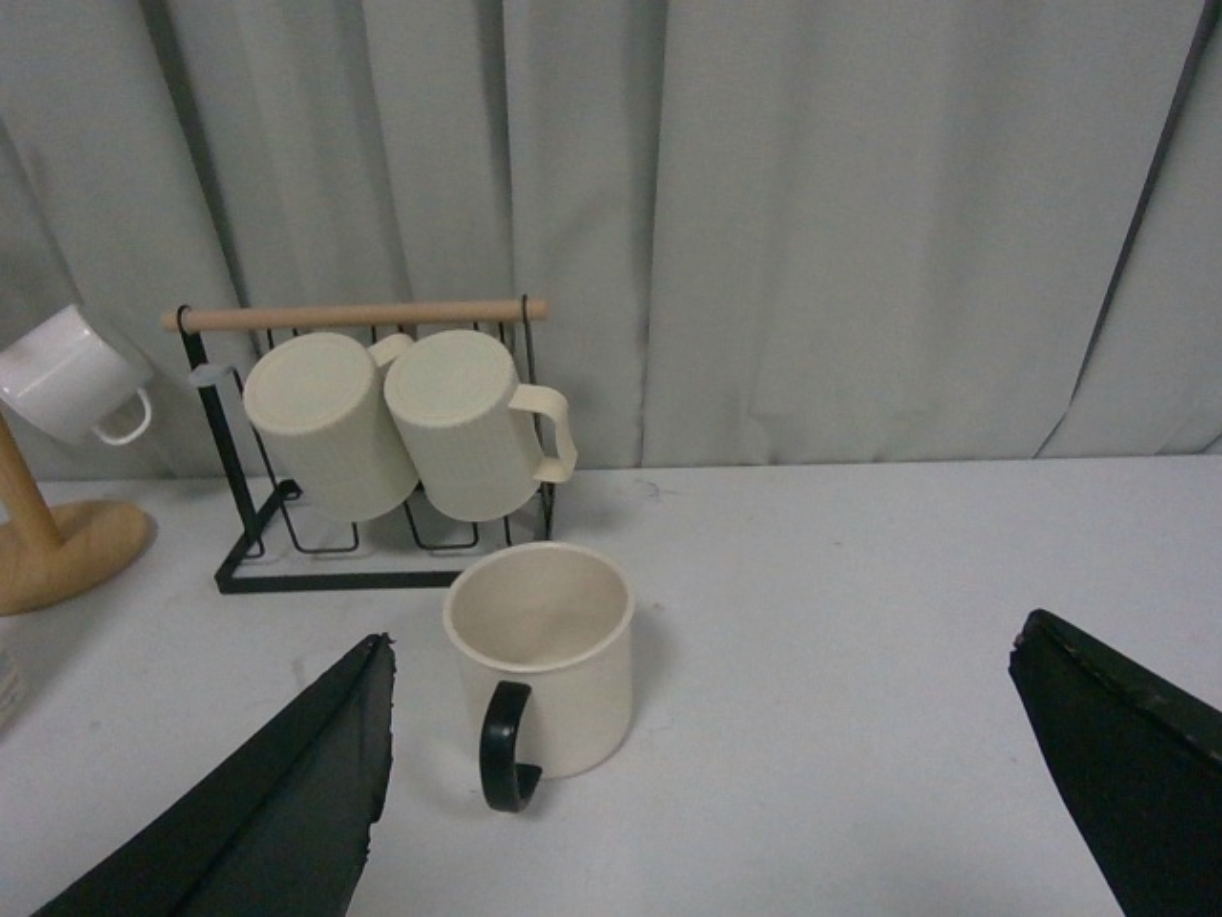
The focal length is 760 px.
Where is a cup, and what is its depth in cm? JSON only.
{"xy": [464, 411], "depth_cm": 41.6}
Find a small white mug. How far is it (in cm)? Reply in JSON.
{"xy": [312, 396], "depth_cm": 42.2}
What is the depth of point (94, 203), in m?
0.501
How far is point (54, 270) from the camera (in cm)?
53.2
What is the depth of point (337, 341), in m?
0.440
